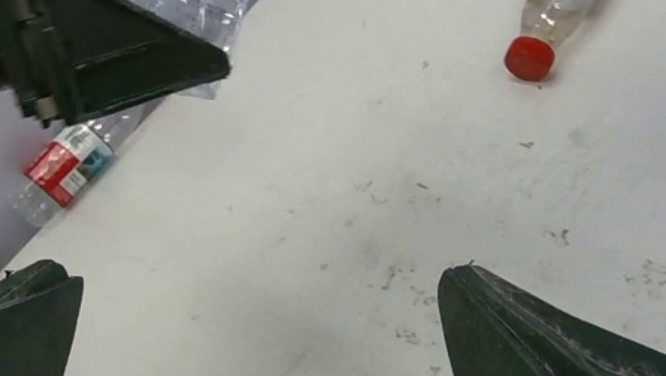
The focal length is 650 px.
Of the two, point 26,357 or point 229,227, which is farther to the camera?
point 229,227

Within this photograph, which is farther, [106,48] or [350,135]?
[350,135]

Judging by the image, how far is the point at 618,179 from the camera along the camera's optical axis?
0.507m

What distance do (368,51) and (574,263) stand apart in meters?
0.338

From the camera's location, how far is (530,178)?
53.7 centimetres

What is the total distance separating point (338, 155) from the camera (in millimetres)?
632

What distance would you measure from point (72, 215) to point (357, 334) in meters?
0.403

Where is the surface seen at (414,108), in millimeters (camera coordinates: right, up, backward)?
(76, 76, -634)

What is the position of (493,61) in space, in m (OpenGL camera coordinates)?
(0.150, 0.119, -0.631)

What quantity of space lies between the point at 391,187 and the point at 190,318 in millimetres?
216

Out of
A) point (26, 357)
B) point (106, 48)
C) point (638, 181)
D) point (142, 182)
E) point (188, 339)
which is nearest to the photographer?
point (26, 357)

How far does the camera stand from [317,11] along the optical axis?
2.618 feet

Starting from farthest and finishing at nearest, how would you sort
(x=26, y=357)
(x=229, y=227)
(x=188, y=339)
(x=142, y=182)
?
(x=142, y=182)
(x=229, y=227)
(x=188, y=339)
(x=26, y=357)

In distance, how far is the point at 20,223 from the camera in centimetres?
76.0

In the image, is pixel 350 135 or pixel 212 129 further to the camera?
pixel 212 129

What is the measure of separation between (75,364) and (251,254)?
199 millimetres

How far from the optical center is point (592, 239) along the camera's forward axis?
1.592 feet

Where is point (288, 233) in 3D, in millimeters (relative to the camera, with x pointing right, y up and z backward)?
(-42, -42, -595)

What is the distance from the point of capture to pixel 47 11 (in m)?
0.274

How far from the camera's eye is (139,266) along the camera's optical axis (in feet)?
2.100

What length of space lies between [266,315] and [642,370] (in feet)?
1.569

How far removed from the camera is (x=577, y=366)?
89 mm

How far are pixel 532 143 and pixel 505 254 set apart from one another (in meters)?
0.108
